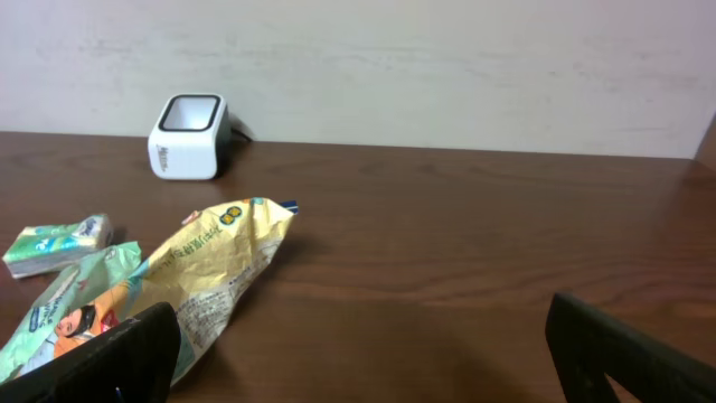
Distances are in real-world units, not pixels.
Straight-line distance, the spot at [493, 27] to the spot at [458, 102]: 114 mm.
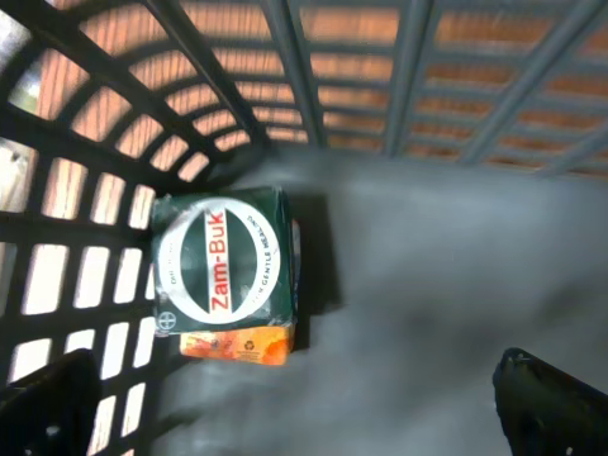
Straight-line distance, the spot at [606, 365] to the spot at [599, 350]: 7 mm.
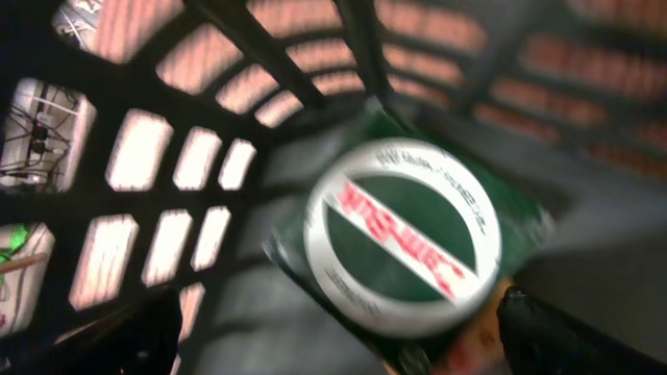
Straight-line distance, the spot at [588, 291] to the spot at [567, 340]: 98 mm.
